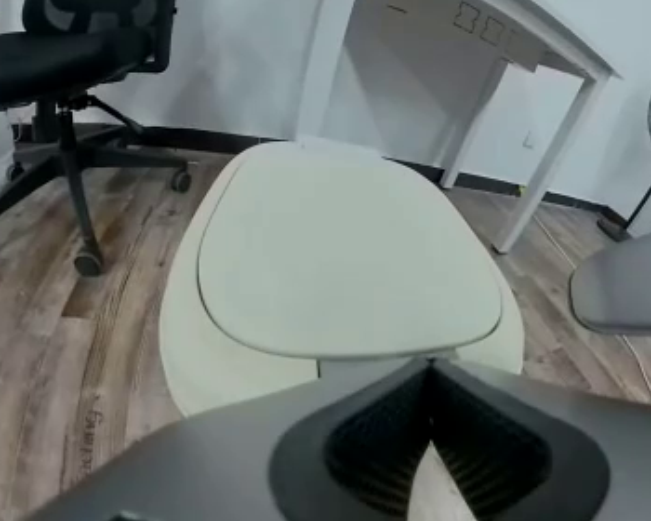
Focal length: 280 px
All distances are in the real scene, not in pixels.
How far is the point at (x=644, y=103) located from the point at (x=460, y=159)? Roughly is fine.
=> 166cm
What is the depth value of the point at (x=460, y=159)? Roughly is fine.
=> 113cm
Which of the point at (x=603, y=170) and the point at (x=491, y=250) is at the greater distance from the camera?
=> the point at (x=603, y=170)
Work out which of the point at (x=304, y=43) and the point at (x=460, y=153) is closer to the camera.
=> the point at (x=304, y=43)
